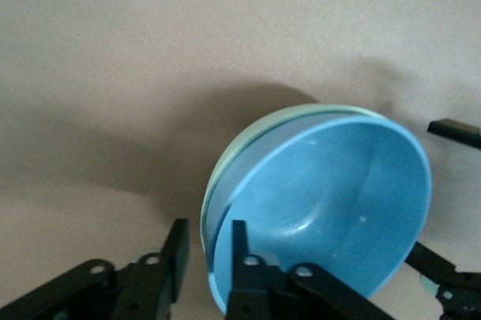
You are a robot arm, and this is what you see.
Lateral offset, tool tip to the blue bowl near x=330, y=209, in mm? Right by 82 millimetres
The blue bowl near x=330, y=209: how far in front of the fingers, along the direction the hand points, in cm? 5.6 centimetres
